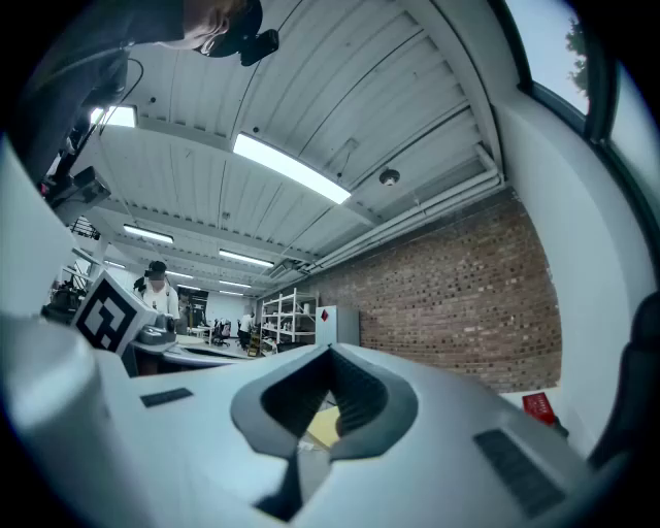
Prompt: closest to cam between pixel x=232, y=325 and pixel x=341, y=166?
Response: It looks like pixel x=341, y=166 is nearer.

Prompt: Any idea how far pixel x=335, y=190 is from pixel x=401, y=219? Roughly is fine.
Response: 94 centimeters

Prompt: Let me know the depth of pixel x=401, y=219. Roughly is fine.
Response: Around 183 centimeters.

